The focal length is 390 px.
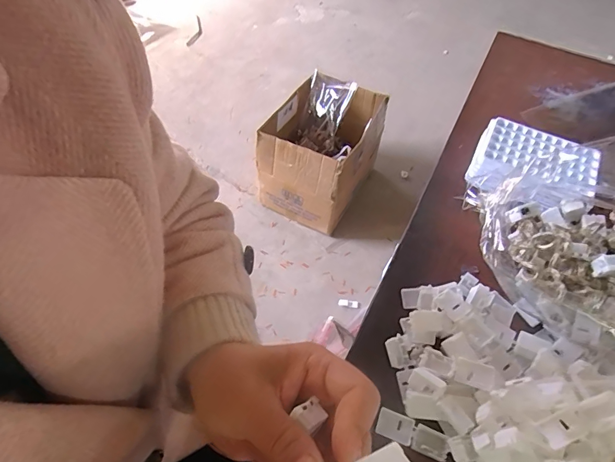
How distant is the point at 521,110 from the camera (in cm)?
56.6

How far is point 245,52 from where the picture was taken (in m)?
1.92

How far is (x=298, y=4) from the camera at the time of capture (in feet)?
7.13

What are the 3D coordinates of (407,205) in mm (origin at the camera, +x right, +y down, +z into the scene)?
(357, -92, 1409)

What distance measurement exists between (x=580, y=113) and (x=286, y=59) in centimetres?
155.8

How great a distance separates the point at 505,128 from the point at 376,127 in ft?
2.59

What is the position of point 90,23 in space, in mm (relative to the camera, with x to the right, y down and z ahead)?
(-115, -110, 209)

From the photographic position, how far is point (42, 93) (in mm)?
203

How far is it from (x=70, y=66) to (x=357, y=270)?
1075 millimetres

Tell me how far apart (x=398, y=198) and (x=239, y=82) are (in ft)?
2.85

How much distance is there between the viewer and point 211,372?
0.23 m

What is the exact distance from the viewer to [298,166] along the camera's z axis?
1134 millimetres

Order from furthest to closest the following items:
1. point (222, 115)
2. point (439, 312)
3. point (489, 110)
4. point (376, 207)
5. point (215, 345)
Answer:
point (222, 115)
point (376, 207)
point (489, 110)
point (439, 312)
point (215, 345)

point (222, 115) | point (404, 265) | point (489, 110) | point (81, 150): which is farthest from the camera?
point (222, 115)

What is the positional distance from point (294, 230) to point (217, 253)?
0.96 meters

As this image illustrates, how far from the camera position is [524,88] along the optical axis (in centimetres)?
59.9

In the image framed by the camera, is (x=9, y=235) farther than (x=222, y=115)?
No

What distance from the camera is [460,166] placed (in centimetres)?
49.1

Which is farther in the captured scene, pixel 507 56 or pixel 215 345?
pixel 507 56

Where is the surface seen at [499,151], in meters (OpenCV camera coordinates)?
(0.226, -0.093, 0.464)

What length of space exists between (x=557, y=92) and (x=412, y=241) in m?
0.39

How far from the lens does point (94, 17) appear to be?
21.2 cm
